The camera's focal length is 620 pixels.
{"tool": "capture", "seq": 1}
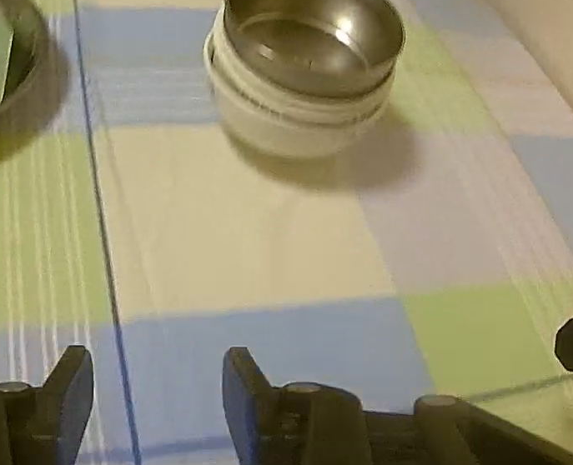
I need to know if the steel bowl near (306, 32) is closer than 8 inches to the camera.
No.
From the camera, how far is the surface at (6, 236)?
13 inches.
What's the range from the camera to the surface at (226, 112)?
15 inches.
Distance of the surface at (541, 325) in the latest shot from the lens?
16 inches.
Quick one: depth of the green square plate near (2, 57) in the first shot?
16 inches.
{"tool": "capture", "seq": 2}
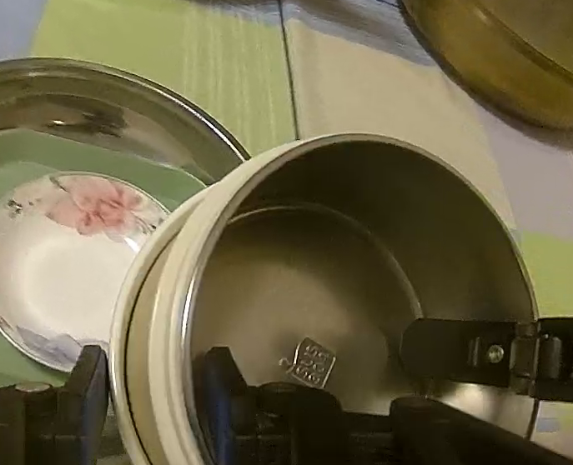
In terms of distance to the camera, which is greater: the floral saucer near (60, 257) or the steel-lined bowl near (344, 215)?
The floral saucer.
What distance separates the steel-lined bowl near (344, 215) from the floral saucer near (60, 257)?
6 inches.
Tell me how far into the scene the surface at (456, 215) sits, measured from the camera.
7 inches.
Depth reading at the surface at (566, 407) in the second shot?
15 inches.
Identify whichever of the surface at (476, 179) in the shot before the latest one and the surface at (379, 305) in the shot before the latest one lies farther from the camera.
The surface at (476, 179) in the shot before the latest one.
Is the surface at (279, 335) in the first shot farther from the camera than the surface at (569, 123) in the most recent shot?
No.
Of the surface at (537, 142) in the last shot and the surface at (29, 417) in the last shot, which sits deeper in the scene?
The surface at (537, 142) in the last shot.
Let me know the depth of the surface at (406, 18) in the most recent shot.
21 inches.
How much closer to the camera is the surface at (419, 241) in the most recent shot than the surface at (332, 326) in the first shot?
7 inches.
